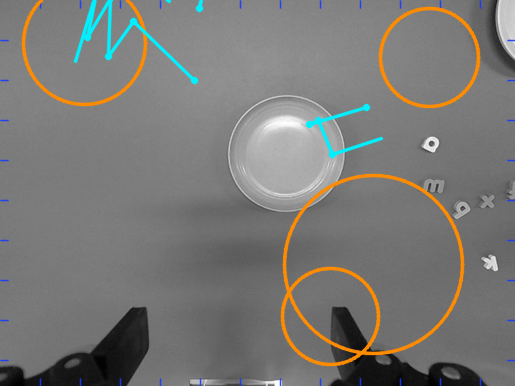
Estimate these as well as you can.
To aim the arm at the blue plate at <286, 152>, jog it 56 millimeters to the right and 105 millimeters up.
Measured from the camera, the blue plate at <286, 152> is 541 millimeters away.
